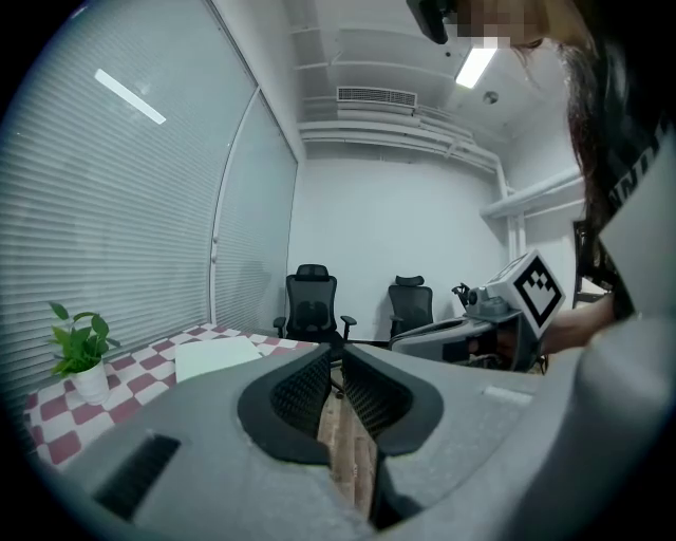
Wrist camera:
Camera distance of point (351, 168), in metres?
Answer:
2.065 metres.
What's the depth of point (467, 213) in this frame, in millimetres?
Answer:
2041 millimetres.
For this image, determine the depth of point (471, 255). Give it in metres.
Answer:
2.005 metres.
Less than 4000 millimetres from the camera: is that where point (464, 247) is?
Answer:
Yes.
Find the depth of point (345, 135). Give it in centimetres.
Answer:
173.1 centimetres.
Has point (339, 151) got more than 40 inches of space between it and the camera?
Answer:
Yes.
